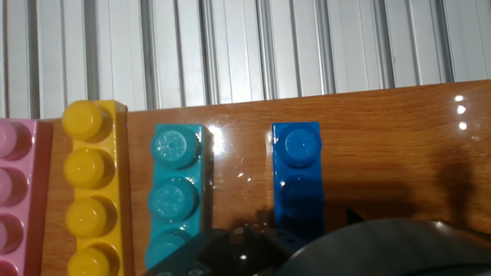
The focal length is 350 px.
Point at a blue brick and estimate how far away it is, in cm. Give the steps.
Pixel: (297, 142)
Edge pixels: (274, 183), (322, 181)
Apparent size = √((322 - 274)² + (183 - 181)²) = 48 px
True size ≈ 2.9 cm
Depth = focal length · true size / apparent size = 350 · 2.9 / 48 = 21.1 cm
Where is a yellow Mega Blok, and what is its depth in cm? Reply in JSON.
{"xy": [96, 168], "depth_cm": 22.2}
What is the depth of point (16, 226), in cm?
23.2
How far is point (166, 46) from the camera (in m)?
0.270
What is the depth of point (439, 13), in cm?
27.0
